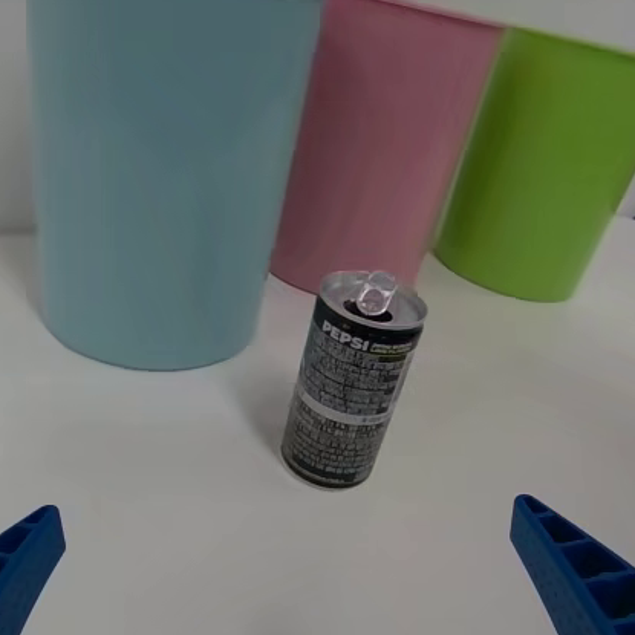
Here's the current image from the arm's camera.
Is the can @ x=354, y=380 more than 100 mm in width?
no

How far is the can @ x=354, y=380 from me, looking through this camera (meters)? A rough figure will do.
0.28

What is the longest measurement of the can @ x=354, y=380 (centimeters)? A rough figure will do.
11

